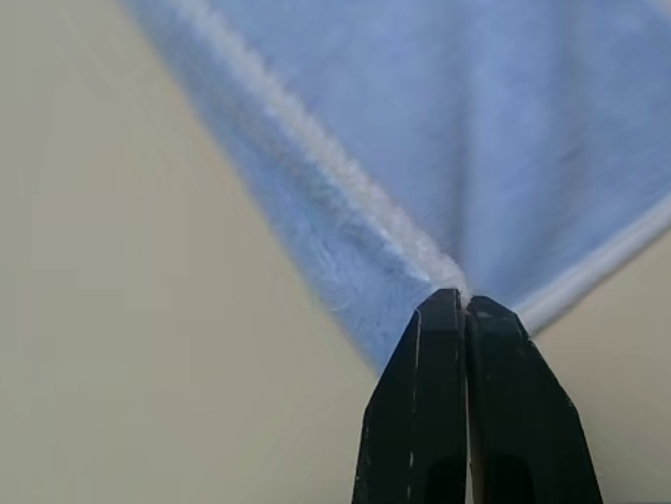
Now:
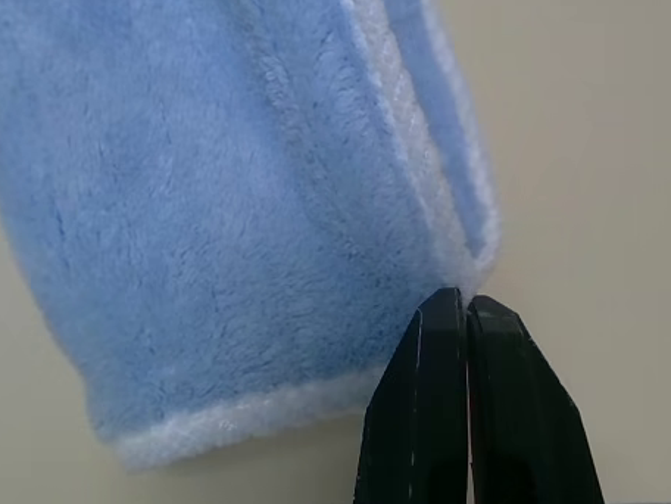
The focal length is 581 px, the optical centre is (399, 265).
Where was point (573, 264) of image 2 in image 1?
[642, 286]
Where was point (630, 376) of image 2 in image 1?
out of view
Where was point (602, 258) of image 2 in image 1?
out of view
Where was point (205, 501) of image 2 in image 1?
out of view
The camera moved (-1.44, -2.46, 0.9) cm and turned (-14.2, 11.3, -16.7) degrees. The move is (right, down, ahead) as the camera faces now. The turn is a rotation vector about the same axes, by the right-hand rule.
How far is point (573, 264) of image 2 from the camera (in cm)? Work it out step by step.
Match in image 1: (642, 286)
Lens distortion: small
Corrected for the turn = (642, 286) rotated by (14.2, -11.3, 16.7) degrees = (524, 195)
Parallax in y = 195 - 264 = -69 px
Pixels from centre = 195 - 265 = -70 px
Depth = (focal length * move down - pixels from centre * move ahead) / parallax = (581 * (-2.46) - (-70) * 0.9) / (-69) = (-1429.26 - (-63)) / (-69) = -1366.26 / (-69) = 19.8 cm
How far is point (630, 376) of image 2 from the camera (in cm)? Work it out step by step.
Match in image 1: out of view, so can't triangulate
Estimated depth ~ 20.6 cm
